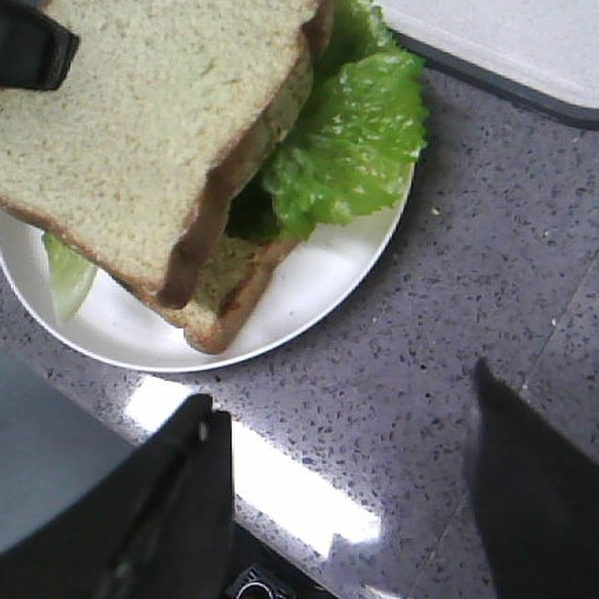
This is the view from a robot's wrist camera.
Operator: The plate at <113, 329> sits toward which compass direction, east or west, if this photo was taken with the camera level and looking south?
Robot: East.
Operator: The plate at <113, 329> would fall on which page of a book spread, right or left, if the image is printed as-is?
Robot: Left.
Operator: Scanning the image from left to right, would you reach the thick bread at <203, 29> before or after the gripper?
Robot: Before.
